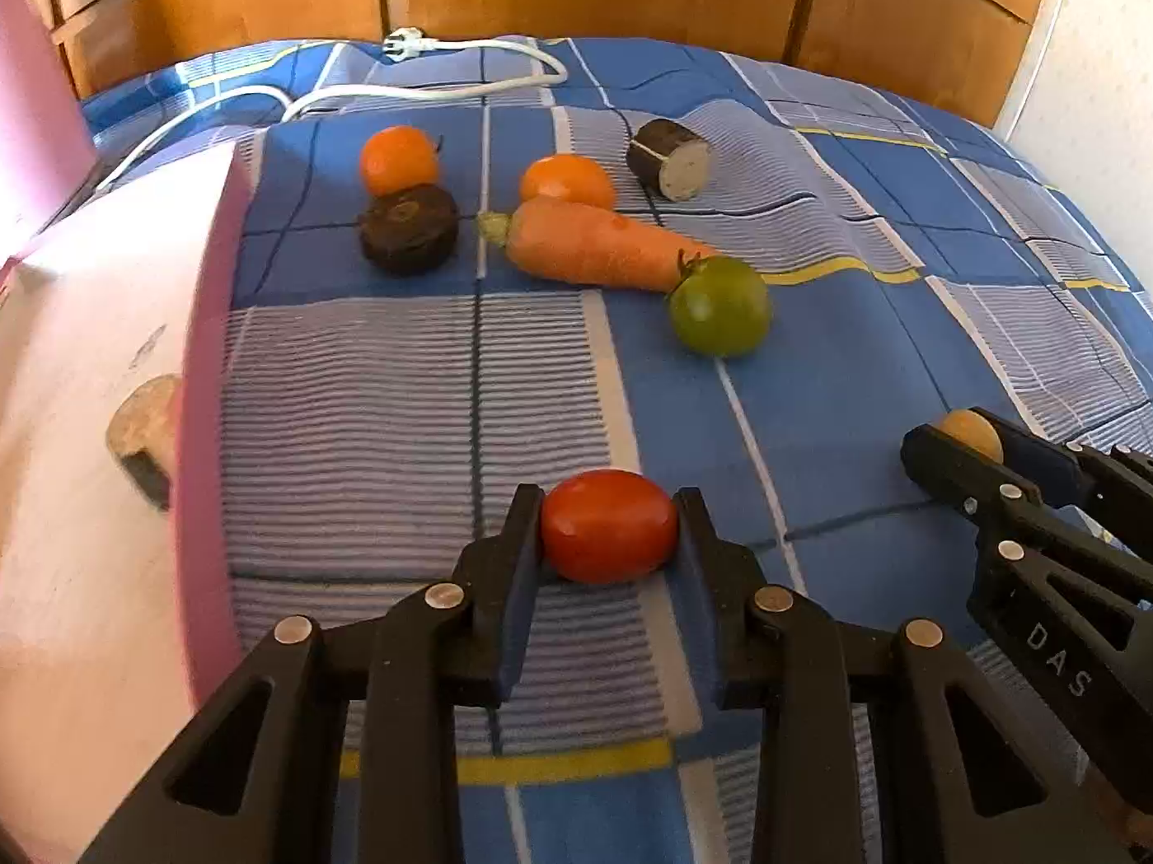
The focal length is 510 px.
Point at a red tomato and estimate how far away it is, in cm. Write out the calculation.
Pixel: (608, 525)
Edge pixels: (540, 529), (678, 522)
Apparent span = √((678 − 540)² + (529 − 522)²) = 138 px
True span ≈ 3.0 cm
Depth = focal length × true span ÷ apparent span = 510 × 3.0 ÷ 138 = 11.1 cm
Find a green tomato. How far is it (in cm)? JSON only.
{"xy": [719, 306], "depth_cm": 15.0}
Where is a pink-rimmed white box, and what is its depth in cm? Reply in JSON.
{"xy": [207, 321], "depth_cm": 12.7}
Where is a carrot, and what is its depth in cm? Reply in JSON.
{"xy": [594, 245], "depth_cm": 17.0}
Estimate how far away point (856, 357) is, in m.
0.171
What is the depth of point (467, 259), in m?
0.189
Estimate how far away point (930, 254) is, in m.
0.229
